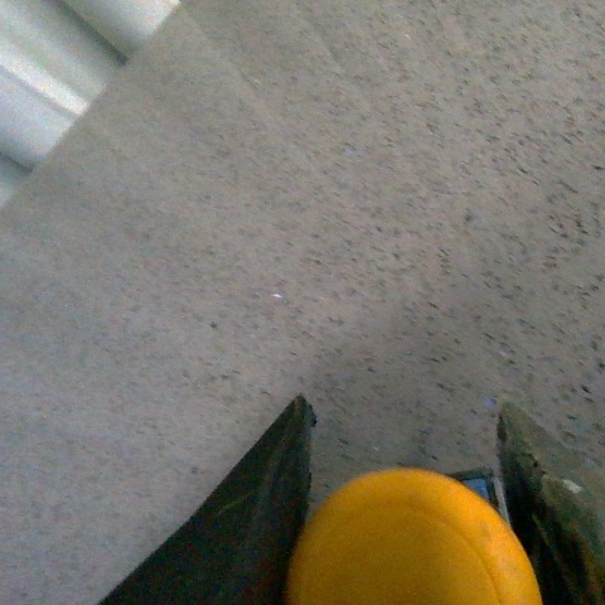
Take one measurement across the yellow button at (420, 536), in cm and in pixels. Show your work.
True span ≈ 3.1 cm
Endpoints: (299, 536), (516, 536)
Span in pixels = 516 - 299 = 217 px
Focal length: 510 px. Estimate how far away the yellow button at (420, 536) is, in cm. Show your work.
Distance from the camera = focal length × true span / span in pixels = 510 × 3.1 / 217 = 7.3 cm
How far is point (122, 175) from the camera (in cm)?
34.1
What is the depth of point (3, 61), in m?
0.401
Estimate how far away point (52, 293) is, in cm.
31.3
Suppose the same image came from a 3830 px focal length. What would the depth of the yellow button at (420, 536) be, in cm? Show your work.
Distance from the camera = focal length × true span / span in pixels = 3830 × 3.1 / 217 = 54.7 cm
